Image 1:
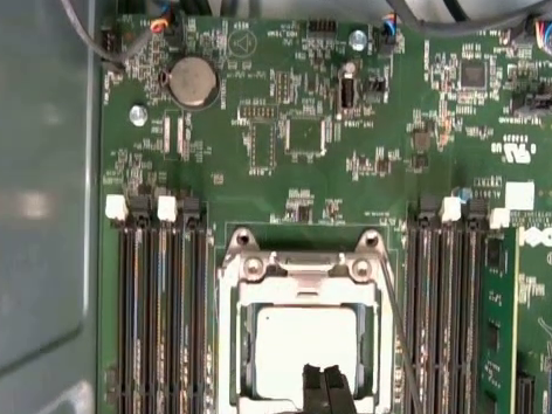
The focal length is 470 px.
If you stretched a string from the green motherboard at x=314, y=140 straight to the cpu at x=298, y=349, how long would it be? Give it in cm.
9.1 cm
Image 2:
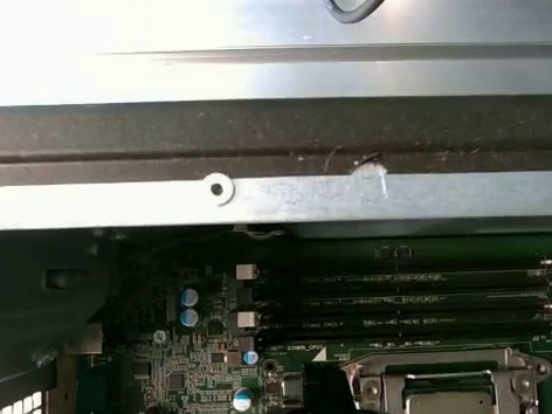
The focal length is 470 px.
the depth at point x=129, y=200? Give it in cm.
7.1 cm
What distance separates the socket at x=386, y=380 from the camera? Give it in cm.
20.3 cm
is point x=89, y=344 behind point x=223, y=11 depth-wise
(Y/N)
N
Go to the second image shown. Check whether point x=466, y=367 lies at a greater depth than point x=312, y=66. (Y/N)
N
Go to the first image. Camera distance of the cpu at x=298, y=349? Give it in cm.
19.5 cm
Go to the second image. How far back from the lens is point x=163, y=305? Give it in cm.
21.9 cm
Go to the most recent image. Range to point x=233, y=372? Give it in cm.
21.3 cm
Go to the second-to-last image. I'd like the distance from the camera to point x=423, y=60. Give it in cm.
20.7 cm
